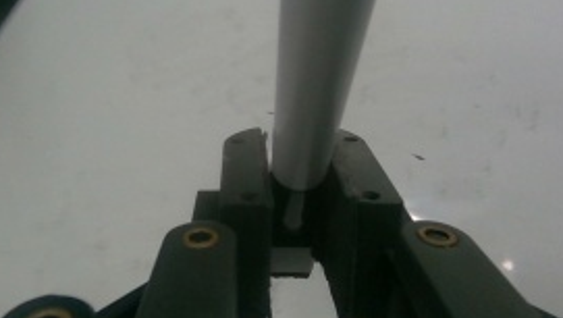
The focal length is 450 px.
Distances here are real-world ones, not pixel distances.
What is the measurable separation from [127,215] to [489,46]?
16.9cm

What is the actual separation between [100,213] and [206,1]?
0.113 metres

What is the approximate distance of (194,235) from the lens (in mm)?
74

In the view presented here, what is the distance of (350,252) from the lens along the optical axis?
80 mm

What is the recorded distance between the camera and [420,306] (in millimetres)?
65

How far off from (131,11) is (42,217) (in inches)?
4.68

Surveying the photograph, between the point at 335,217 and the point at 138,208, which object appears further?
the point at 138,208

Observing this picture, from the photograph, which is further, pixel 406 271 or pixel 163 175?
pixel 163 175

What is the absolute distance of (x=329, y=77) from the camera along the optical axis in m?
0.066

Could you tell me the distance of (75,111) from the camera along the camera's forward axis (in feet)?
0.749

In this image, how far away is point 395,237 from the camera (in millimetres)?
79

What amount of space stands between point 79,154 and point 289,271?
152 millimetres

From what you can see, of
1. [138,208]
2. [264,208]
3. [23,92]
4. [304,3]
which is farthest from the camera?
[23,92]

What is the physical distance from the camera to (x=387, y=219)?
7.8 cm

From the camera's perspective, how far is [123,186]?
0.195 meters

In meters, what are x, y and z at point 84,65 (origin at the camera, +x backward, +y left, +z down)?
(-0.241, 0.109, -0.052)

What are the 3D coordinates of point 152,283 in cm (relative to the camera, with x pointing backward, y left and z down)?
(-6.2, 1.8, 1.7)

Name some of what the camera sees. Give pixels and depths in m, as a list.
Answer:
- thin grey marker [329, 25]: 0.058 m
- board [528, 48]: 0.189 m
